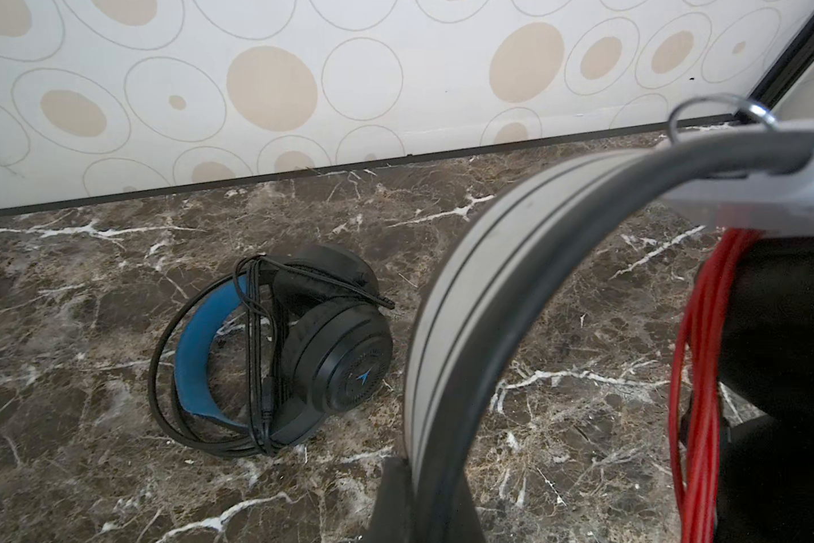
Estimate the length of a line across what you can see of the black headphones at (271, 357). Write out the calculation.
Actual size ≈ 17.6 cm
Endpoints: (220, 278), (317, 426)
Size in pixels = √((317 - 220)² + (426 - 278)²) = 177 px
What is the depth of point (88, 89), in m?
0.425
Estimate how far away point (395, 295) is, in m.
0.440
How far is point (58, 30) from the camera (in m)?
0.378
